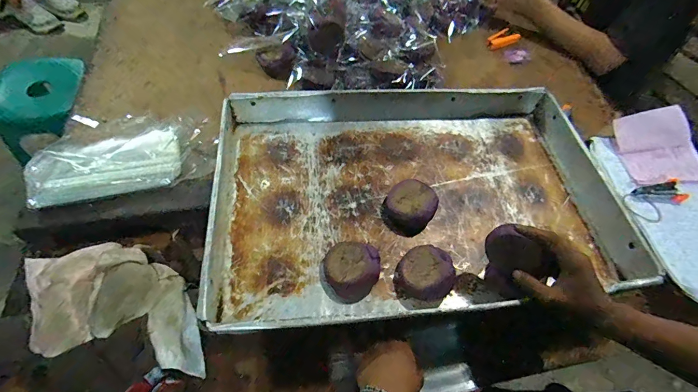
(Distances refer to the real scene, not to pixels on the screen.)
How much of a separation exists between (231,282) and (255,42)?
591 millimetres

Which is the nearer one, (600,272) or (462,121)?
(600,272)

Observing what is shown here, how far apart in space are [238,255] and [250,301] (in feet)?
0.24

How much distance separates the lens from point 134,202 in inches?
22.49

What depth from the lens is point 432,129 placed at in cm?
70.8

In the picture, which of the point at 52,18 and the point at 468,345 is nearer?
the point at 468,345

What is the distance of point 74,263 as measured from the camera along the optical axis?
1.609ft

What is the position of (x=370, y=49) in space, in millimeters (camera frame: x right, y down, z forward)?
(48, -327, 807)

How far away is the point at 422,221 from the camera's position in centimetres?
55.7

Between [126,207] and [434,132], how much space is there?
54.9 centimetres

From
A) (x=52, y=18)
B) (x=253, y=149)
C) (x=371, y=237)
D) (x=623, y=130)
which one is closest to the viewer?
(x=371, y=237)

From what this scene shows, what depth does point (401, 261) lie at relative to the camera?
532 millimetres

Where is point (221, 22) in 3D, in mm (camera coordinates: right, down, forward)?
(-312, -426, 886)

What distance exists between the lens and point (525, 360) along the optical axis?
458 mm

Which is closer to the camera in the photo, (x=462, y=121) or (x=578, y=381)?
(x=578, y=381)

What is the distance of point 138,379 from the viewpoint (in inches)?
17.93

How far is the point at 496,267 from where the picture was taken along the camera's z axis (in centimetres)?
49.5

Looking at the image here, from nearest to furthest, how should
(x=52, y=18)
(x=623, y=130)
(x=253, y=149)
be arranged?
1. (x=253, y=149)
2. (x=623, y=130)
3. (x=52, y=18)

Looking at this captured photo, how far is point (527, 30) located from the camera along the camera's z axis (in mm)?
999

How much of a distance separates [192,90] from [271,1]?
0.927 ft

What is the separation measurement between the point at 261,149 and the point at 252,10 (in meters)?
0.43

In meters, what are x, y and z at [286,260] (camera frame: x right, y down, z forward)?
(-0.091, 0.094, 0.529)

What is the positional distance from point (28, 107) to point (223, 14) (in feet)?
1.92
